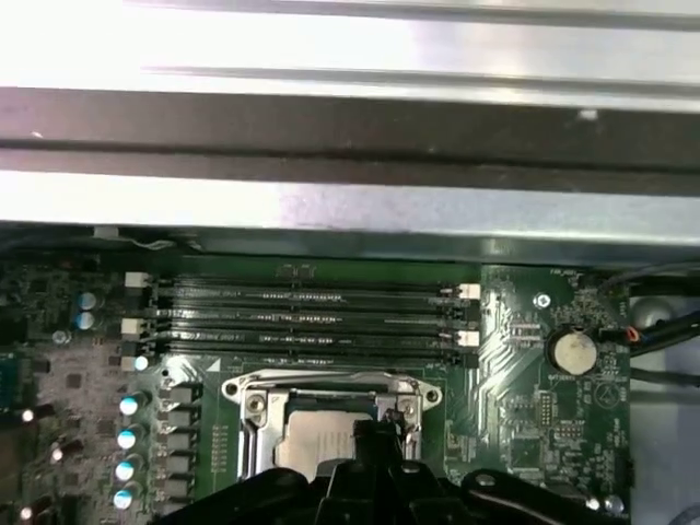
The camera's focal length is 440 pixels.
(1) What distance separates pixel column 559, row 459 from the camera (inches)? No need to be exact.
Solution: Pixel column 559, row 459 sits about 8 inches away.
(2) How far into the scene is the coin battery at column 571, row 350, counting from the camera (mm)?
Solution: About 202 millimetres from the camera.
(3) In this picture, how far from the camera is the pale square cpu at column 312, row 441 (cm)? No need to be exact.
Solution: It's about 20 centimetres away.
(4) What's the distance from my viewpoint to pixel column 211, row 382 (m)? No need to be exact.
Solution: Roughly 0.20 metres.
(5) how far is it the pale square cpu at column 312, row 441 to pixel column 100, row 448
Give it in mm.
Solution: roughly 101 millimetres
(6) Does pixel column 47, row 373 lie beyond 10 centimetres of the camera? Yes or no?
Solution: yes
